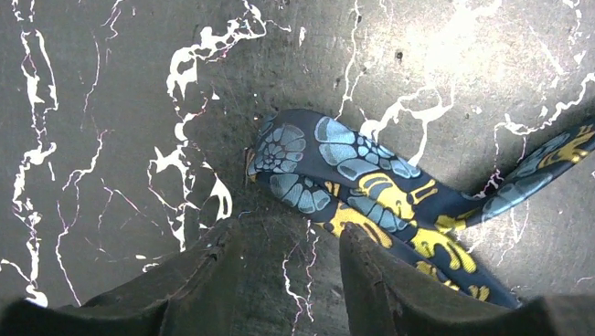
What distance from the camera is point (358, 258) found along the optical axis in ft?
0.36

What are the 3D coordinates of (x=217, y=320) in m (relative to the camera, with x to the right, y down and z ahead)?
(-0.023, 0.043, 0.110)

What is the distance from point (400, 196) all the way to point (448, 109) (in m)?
0.05

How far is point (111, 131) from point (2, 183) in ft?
0.27

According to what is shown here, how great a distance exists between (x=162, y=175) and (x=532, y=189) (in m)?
0.19

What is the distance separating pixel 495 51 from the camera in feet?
0.65

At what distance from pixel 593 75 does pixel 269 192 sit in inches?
6.83

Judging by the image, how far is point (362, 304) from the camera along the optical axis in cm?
10.5

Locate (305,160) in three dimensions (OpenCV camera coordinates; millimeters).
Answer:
(4, -4, 193)

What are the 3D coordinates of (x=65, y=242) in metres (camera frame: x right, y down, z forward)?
(-0.145, 0.047, 0.243)

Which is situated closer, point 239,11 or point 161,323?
point 161,323

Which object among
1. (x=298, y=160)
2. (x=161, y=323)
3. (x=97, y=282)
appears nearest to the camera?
(x=161, y=323)

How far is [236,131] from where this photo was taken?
0.716 ft

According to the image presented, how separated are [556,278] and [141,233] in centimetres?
23.8

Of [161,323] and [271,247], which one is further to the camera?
[271,247]

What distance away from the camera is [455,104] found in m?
0.20

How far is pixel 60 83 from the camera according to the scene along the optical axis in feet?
0.74

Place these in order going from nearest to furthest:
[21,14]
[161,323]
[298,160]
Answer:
[161,323], [298,160], [21,14]

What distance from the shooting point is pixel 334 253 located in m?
0.23

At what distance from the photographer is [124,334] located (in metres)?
0.05

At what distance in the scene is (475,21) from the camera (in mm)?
196

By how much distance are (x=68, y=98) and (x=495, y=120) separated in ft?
0.77

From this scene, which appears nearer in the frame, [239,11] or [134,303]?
[134,303]
